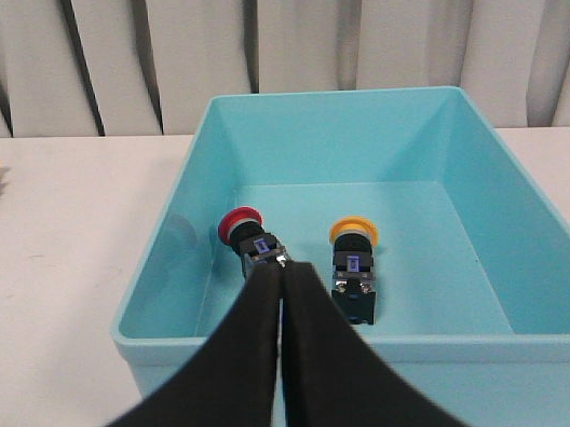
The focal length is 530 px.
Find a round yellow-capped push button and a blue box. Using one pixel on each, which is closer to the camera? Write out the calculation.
Round yellow-capped push button: at (351, 223), depth ≈ 41.9 cm
Blue box: at (502, 320), depth ≈ 37.2 cm
Comparison: 37.2 < 41.9
Closer: blue box
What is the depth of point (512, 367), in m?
0.245
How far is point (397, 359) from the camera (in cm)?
24.5
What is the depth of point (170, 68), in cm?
64.1
